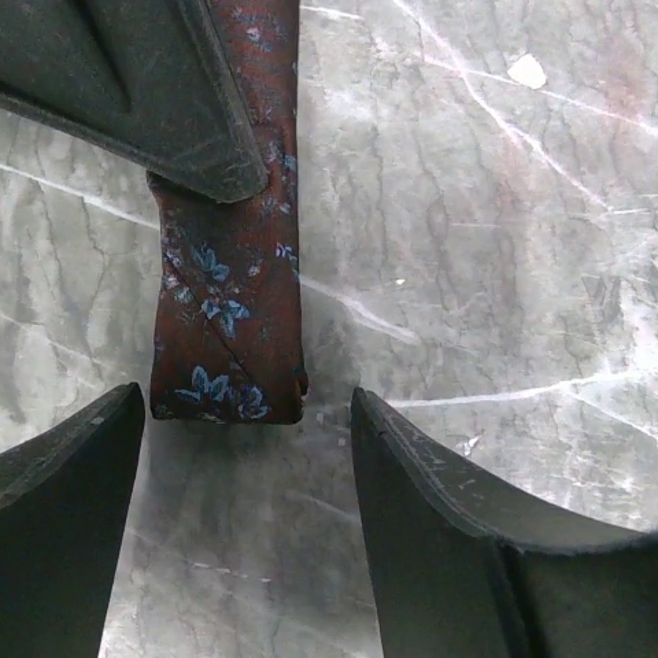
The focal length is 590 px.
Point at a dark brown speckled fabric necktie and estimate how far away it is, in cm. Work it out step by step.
Position in the image: (229, 377)
Edges: (161, 212), (296, 211)
Span in the image = sqrt((296 - 161)^2 + (212 - 211)^2) = 135 px
Physical span: about 3.3 cm
Distance from the camera = focal length * physical span / span in the image = 590 * 3.3 / 135 = 14.4 cm
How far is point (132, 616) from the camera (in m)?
0.15
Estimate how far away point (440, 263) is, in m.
0.16
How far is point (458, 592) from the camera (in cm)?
6.6
